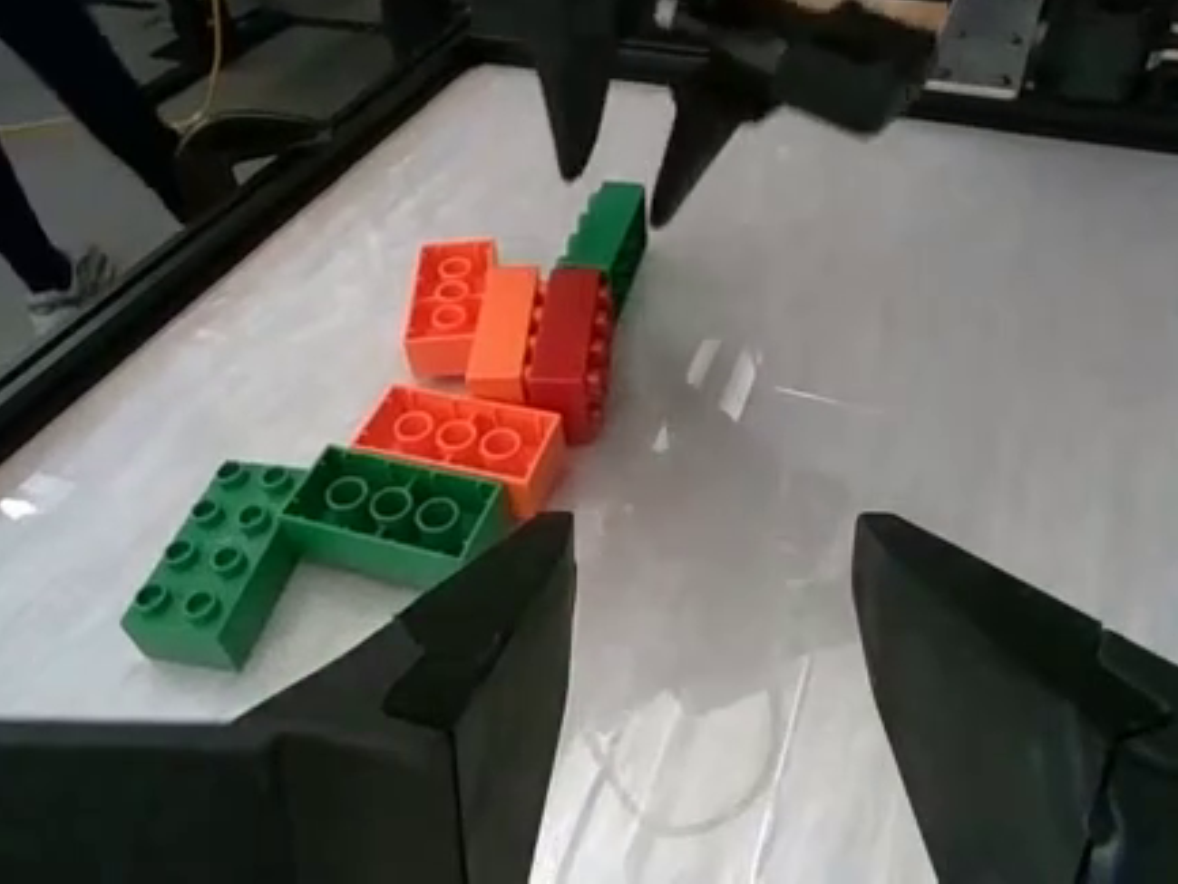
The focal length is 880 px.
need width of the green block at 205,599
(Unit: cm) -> 3.5 centimeters.
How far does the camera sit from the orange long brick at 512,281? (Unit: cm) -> 33.4 centimeters.
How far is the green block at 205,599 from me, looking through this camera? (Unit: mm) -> 254 millimeters.
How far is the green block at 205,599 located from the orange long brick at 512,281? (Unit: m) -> 0.154 meters.
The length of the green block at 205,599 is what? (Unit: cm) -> 6.5 centimeters.
